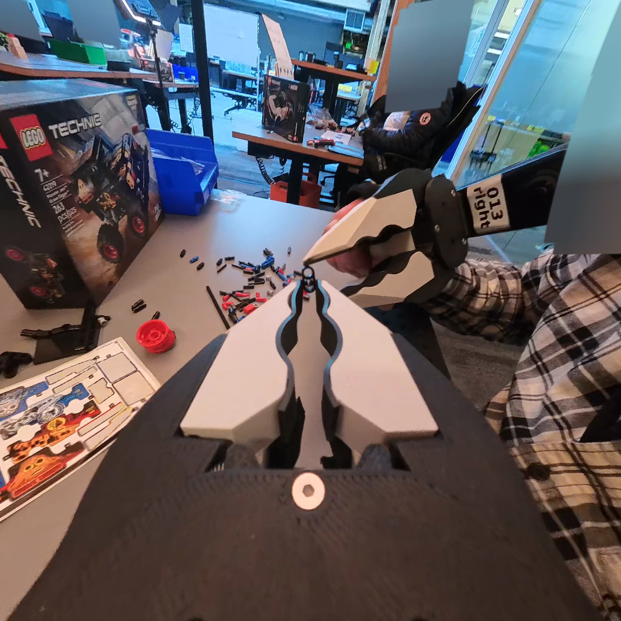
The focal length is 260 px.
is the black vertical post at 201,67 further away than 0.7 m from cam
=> yep
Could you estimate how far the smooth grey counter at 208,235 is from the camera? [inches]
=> 18.7
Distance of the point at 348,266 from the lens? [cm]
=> 24.0
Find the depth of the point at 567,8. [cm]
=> 224.0
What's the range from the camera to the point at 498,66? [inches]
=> 116.5
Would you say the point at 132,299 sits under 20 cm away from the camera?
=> nope
